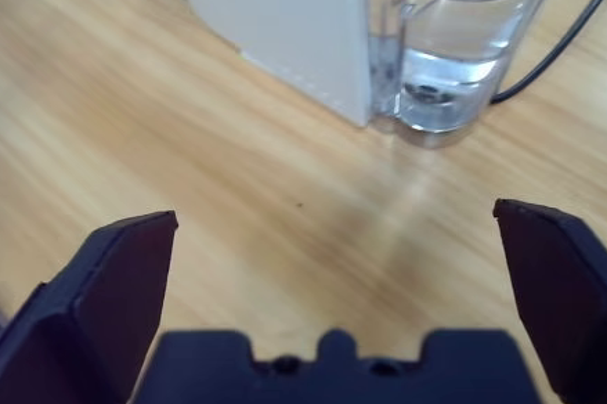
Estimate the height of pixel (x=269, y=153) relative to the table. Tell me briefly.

Relative to the table, the height of pixel (x=269, y=153) is 0.0 cm.

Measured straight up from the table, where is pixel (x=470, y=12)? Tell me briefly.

Pixel (x=470, y=12) is 13.4 cm above the table.

